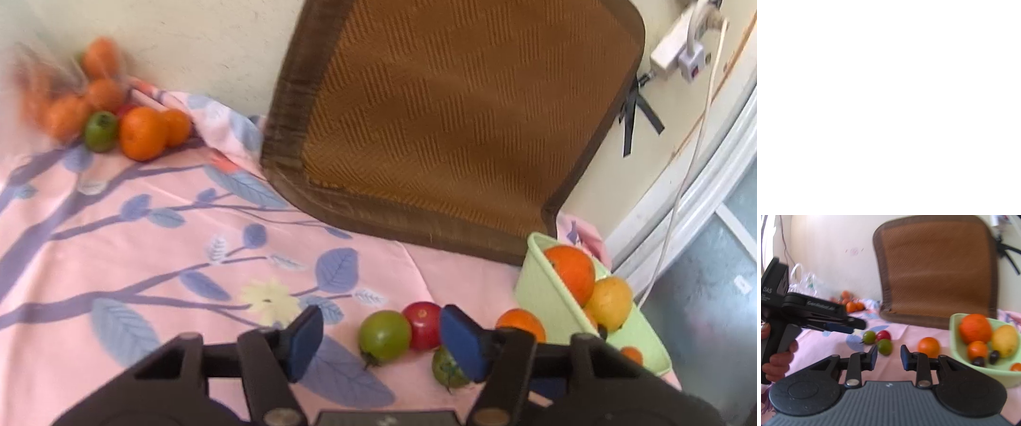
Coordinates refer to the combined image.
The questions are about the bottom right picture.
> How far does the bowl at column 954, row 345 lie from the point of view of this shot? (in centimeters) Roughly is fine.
approximately 14 centimeters
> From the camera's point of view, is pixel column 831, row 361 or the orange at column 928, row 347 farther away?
the orange at column 928, row 347
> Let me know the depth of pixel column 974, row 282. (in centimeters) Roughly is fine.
approximately 27 centimeters
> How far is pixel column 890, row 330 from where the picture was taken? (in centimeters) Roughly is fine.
approximately 29 centimeters
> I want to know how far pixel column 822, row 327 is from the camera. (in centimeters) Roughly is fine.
approximately 20 centimeters
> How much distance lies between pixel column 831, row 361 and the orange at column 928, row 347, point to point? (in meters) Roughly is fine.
approximately 0.15 meters
